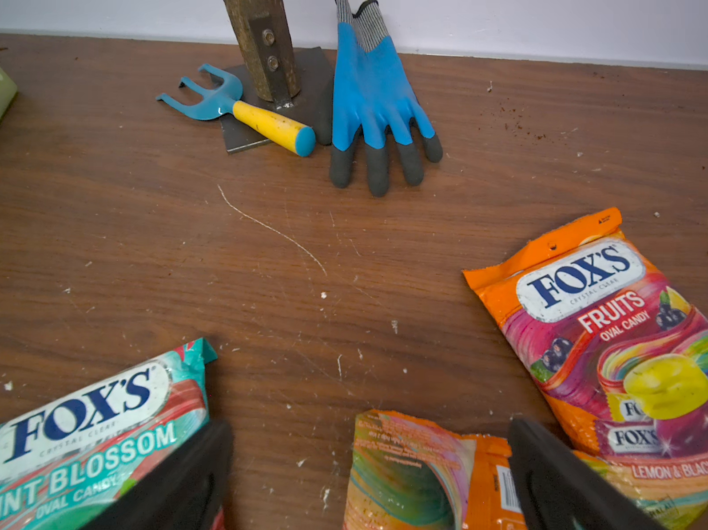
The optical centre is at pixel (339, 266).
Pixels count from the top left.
<question>Find the blue glove in the camera frame (x right, y down, z forward) and report its coordinates in cm.</question>
<answer>(1.8, -15.8, 30.4)</answer>
